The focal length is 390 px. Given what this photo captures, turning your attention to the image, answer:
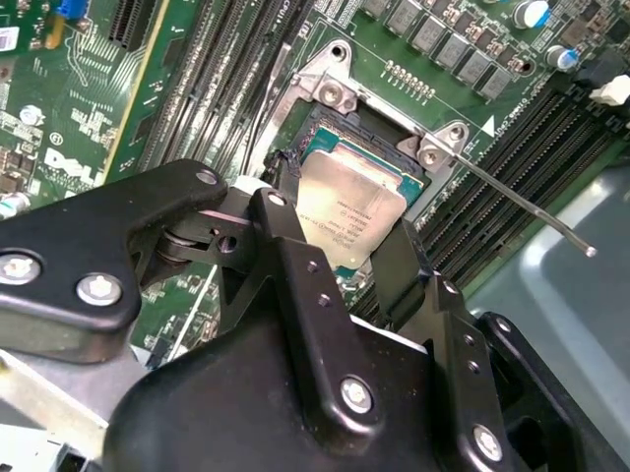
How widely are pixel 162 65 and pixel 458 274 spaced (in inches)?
6.06

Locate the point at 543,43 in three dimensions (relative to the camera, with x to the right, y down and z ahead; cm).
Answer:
(8.2, -6.8, 13.8)

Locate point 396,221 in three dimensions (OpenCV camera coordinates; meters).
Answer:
(0.033, -0.004, 0.157)

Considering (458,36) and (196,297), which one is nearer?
(458,36)

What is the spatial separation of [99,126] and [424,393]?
0.508 ft

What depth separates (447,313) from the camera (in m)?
0.104

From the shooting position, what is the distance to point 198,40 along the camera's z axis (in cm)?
13.8

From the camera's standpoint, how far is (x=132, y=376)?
2.51 inches

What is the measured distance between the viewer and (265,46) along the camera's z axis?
0.457 ft

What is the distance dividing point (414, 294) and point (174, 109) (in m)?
0.112

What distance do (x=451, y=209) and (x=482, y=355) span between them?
8.8 cm

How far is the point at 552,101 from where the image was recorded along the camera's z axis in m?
0.146

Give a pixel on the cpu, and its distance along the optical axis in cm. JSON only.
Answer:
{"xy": [350, 212], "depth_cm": 15.2}

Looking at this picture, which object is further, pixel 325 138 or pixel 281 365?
pixel 325 138

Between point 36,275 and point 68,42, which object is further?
point 68,42

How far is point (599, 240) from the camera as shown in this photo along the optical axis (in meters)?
0.155

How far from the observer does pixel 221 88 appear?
147mm

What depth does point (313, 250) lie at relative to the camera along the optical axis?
0.309 ft
